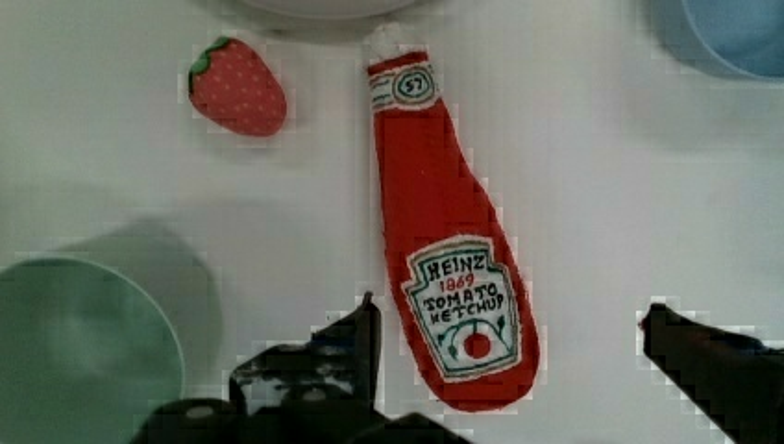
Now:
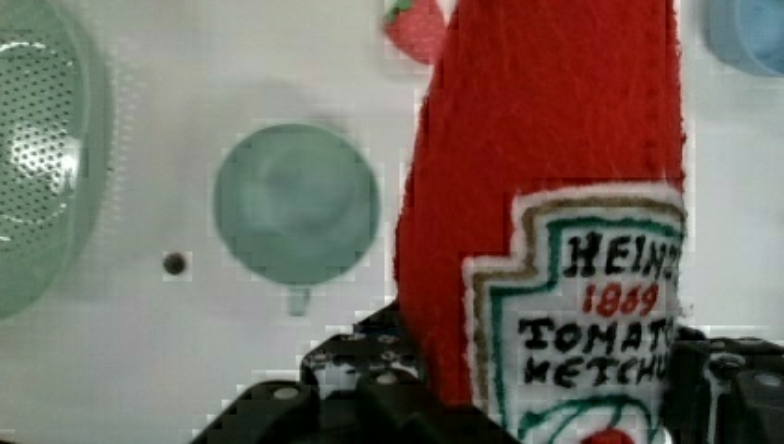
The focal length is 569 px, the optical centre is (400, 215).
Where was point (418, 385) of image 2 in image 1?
on the gripper
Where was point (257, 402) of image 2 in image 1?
on the gripper
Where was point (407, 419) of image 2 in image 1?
on the gripper
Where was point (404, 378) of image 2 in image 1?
on the gripper
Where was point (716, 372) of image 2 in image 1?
on the gripper
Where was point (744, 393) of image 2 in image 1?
on the gripper
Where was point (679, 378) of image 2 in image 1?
on the gripper
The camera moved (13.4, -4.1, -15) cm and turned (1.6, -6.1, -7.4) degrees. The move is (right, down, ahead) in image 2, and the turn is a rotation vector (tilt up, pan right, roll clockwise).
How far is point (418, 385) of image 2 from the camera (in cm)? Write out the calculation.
Match in image 1: it moves with the camera, so can't triangulate
Depth ≈ 10.5 cm
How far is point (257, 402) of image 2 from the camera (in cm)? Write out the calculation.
Match in image 1: it moves with the camera, so can't triangulate
Depth ≈ 9.8 cm
